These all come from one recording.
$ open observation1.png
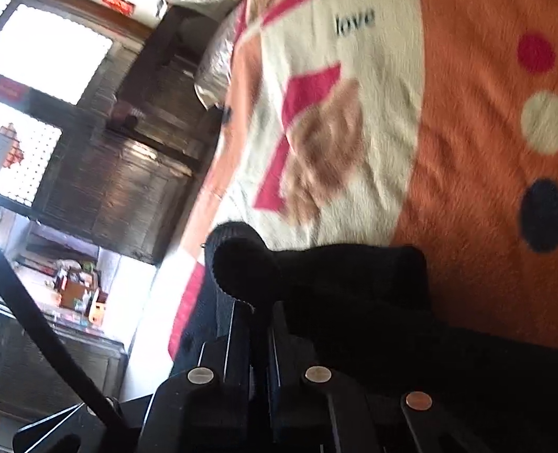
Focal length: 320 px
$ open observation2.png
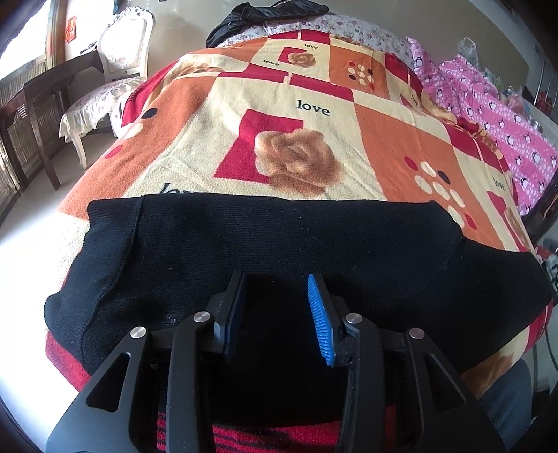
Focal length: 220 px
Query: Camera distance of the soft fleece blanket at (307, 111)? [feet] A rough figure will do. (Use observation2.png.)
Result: 1
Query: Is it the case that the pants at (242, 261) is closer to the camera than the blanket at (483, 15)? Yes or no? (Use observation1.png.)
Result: yes
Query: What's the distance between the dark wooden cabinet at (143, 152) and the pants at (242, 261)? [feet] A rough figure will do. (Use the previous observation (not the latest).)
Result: 8
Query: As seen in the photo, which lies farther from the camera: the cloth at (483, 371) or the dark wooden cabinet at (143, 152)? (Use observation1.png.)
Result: dark wooden cabinet
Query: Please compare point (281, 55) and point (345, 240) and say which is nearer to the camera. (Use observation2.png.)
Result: point (345, 240)
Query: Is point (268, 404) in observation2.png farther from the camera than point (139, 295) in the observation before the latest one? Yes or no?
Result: no
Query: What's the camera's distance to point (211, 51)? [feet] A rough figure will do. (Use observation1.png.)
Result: 4
